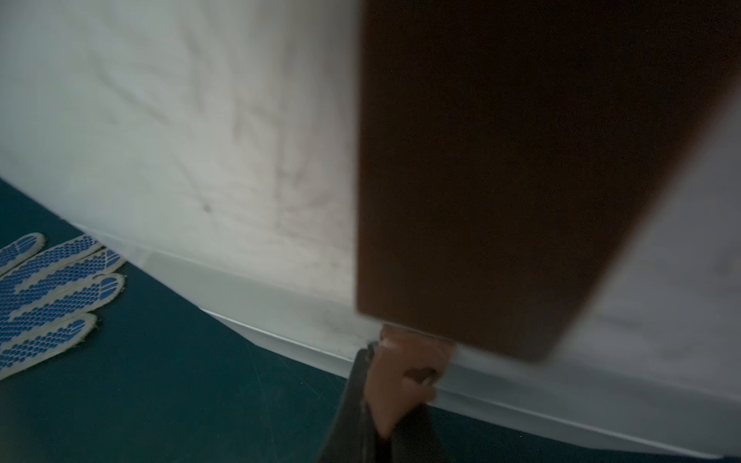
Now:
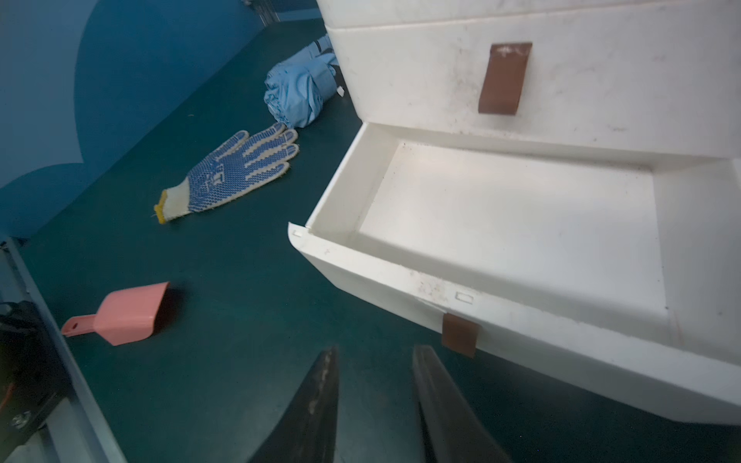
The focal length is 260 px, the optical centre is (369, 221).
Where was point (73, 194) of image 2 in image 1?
out of view
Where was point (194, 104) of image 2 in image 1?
out of view
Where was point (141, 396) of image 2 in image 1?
out of view
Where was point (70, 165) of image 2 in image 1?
out of view
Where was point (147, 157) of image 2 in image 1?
out of view
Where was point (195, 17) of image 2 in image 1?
out of view
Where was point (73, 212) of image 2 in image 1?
out of view
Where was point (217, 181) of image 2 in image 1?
out of view
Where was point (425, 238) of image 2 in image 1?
out of view
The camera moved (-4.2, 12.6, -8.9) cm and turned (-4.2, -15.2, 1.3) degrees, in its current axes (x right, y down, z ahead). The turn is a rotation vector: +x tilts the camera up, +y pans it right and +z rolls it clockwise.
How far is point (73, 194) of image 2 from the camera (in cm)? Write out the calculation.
In image 1: out of view, so can't triangulate
Depth ≈ 51.4 cm
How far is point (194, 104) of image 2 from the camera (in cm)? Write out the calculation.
In image 1: out of view, so can't triangulate
Depth ≈ 60.6 cm
